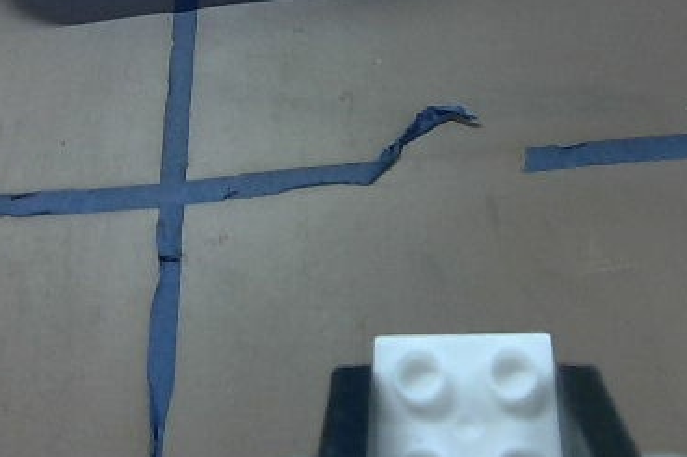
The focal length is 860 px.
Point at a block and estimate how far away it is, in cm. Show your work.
Location: (465, 448)
Edge pixels: (370, 439), (559, 434)
Size in the image = sqrt((559 - 370)**2 + (439 - 434)**2) = 189 px
True size ~ 2.9 cm
Depth = focal length * true size / size in the image = 860 * 2.9 / 189 = 13.2 cm
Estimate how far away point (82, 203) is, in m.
0.328
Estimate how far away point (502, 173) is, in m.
0.322
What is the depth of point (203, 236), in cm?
31.8
